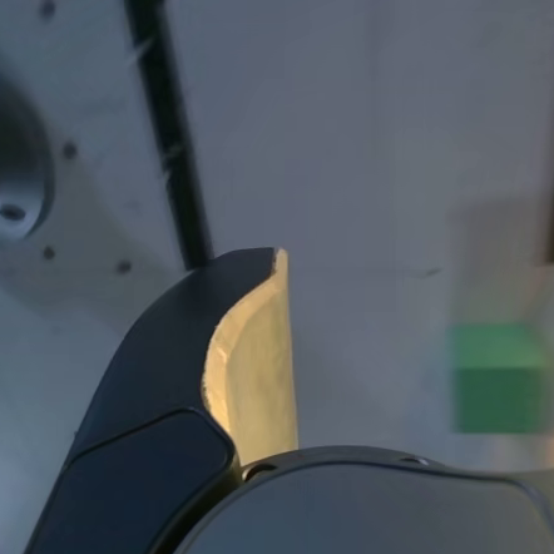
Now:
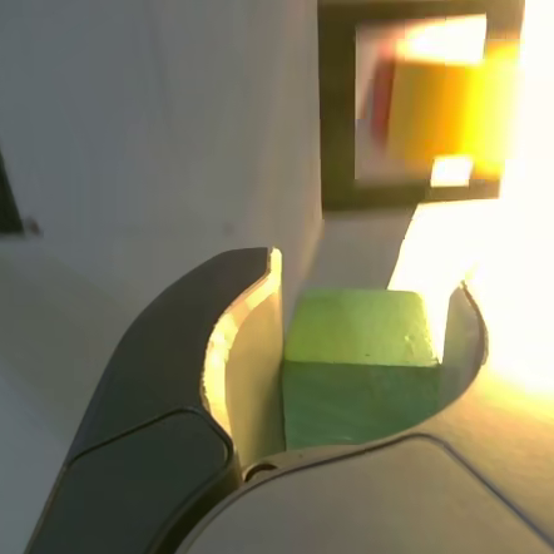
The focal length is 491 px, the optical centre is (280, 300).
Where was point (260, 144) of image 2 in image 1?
[481, 186]
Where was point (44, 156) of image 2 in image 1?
[244, 195]
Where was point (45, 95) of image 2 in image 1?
[252, 135]
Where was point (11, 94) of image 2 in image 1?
[219, 135]
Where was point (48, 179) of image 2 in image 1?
[245, 218]
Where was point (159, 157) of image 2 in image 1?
[365, 198]
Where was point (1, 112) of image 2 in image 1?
[207, 152]
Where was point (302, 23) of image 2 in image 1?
out of view
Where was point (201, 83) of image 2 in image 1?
[421, 120]
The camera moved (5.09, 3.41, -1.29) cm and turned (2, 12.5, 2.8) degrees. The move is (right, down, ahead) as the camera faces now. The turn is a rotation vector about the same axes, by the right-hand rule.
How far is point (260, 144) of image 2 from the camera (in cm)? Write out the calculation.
Same point in image 1: (481, 186)
Lens distortion: small
Without the rotation = (481, 186) rotated by (-2, -12.5, -2.8) degrees = (359, 204)
Parallax in x = 359 - 260 = 99 px
Pixels from centre = 359 - 280 = 79 px
Depth = (focal length · move right - pixels from centre · move ahead) / parallax = (491 · 5.09 - 79 · (-1.29)) / 99 = (2499.19 - (-101.91)) / 99 = 2601.1 / 99 = 26.3 cm
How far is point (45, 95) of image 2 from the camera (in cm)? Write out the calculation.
Same point in image 1: (252, 135)
Lens distortion: small
Without the rotation = (252, 135) rotated by (-2, -12.5, -2.8) degrees = (134, 152)
Parallax in x = 134 - 45 = 89 px
Pixels from centre = 134 - 280 = -146 px
Depth = (focal length · move right - pixels from centre · move ahead) / parallax = (491 · 5.09 - (-146) · (-1.29)) / 89 = (2499.19 - 188.34) / 89 = 2310.85 / 89 = 26.0 cm
